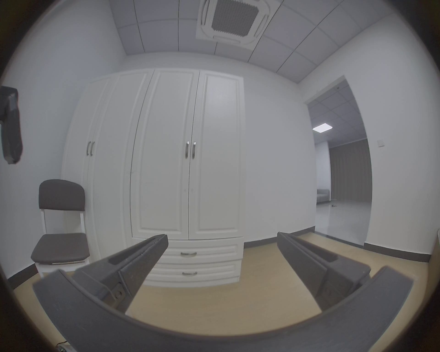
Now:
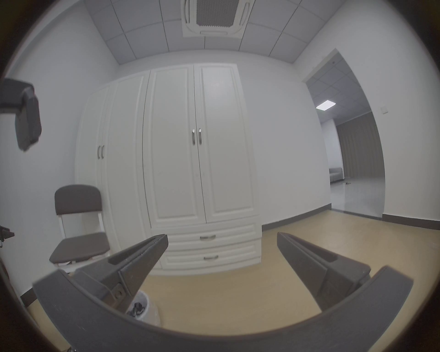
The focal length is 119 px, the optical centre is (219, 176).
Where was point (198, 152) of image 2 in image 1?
[189, 166]
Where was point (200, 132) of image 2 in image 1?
[194, 145]
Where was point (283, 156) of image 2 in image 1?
[274, 176]
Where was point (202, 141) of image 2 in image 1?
[195, 155]
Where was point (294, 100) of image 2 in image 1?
[293, 121]
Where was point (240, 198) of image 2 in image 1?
[226, 219]
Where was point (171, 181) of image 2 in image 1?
[158, 192]
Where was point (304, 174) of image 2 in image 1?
[292, 196]
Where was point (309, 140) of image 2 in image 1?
[302, 163]
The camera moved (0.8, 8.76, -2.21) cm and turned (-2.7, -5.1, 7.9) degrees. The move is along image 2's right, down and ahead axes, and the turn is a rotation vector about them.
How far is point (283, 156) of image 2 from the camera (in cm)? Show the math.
Same point in image 1: (274, 176)
Lens distortion: too large to triangulate
Depth by eye ≈ 148.0 cm
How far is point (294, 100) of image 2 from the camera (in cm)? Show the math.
Same point in image 1: (293, 121)
Lens distortion: too large to triangulate
Depth by eye ≈ 156.3 cm
